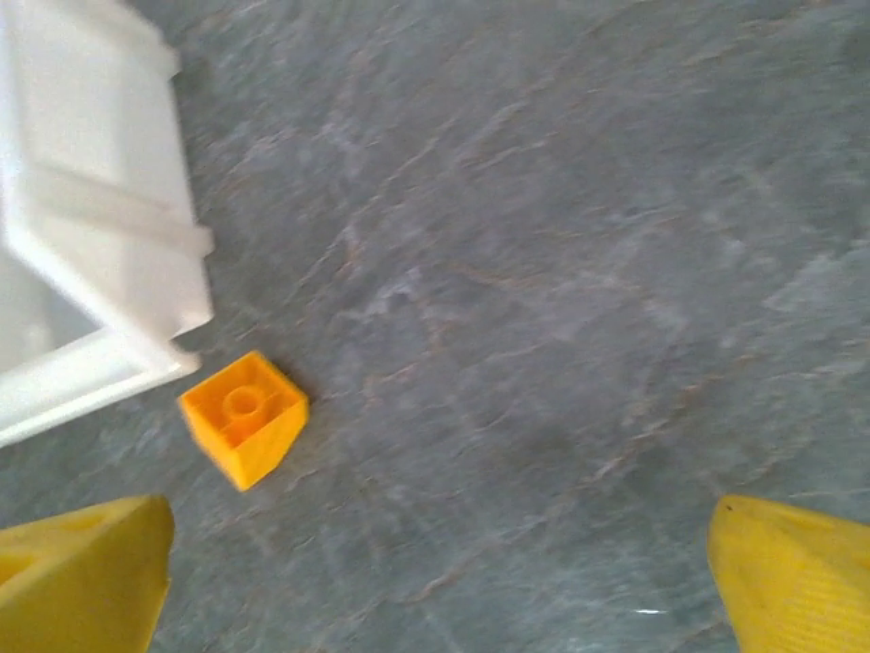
Find the left/right offset of the small yellow-orange brick at (246, 415) relative to the tips of the gripper. (Unit: m)
Something like 0.068 m to the left.
Determine the axial distance between the fingertips and the small yellow-orange brick at (246, 415). (Unit: m)
Still 0.084 m.
